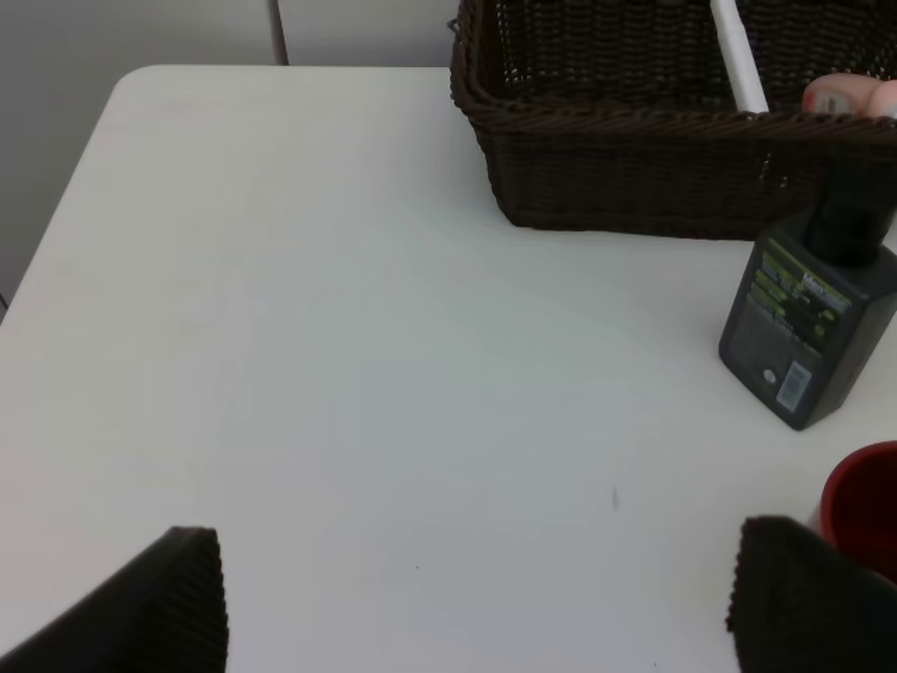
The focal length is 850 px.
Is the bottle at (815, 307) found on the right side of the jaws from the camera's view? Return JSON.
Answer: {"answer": true}
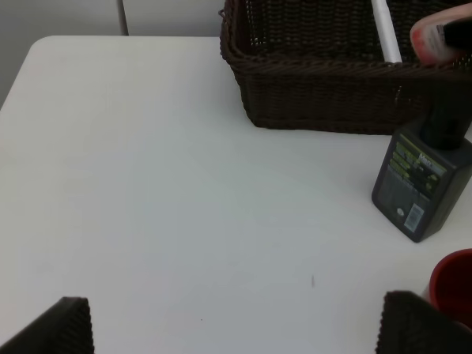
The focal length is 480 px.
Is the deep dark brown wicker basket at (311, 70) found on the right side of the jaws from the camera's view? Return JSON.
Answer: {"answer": true}
